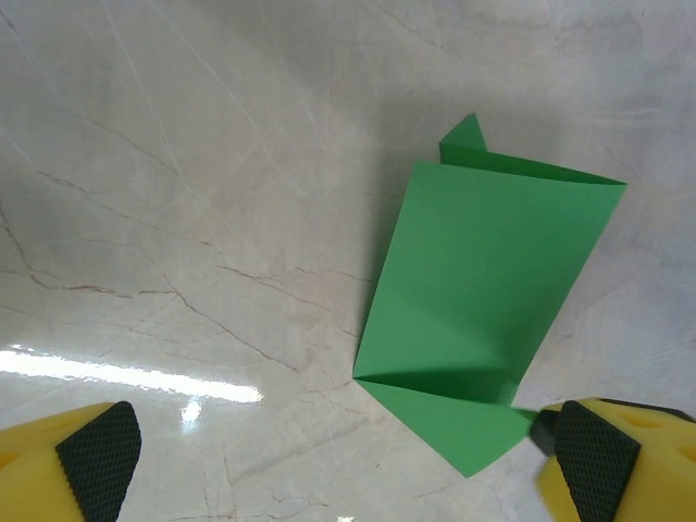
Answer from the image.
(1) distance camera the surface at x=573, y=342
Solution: 0.293 m, roughly.
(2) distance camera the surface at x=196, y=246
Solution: 0.129 m, roughly.
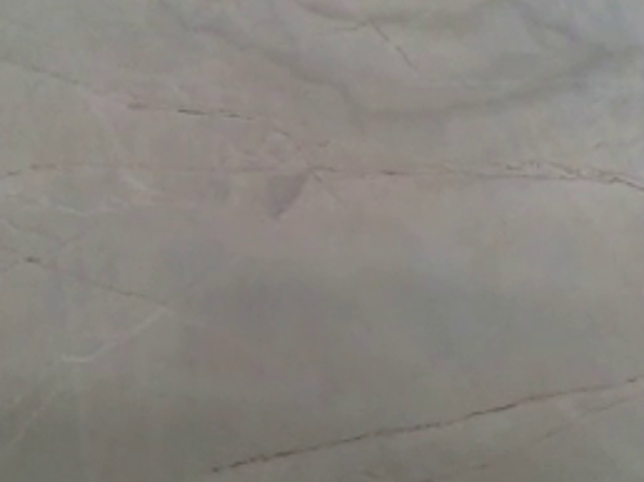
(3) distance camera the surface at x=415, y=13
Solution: 0.209 m, roughly.
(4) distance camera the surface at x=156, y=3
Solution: 0.202 m, roughly.
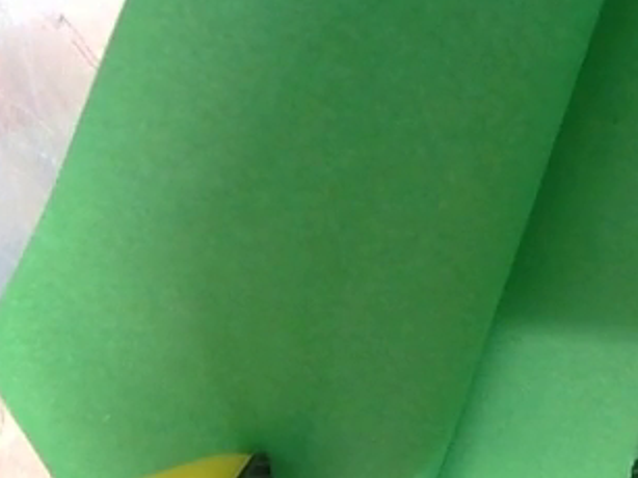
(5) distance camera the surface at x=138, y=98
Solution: 0.085 m, roughly.
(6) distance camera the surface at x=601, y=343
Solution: 0.086 m, roughly.
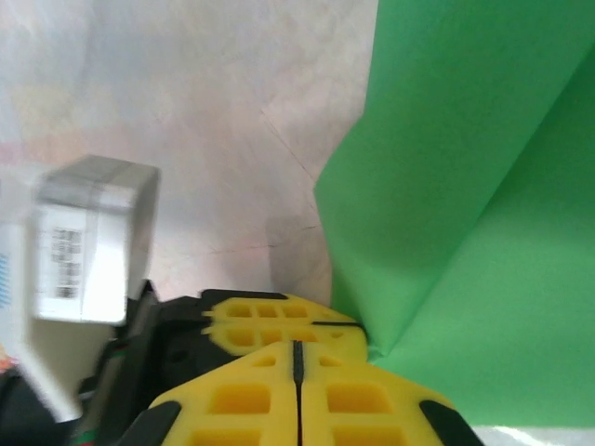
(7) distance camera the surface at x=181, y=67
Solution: 0.175 m, roughly.
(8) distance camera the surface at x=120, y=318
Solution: 0.107 m, roughly.
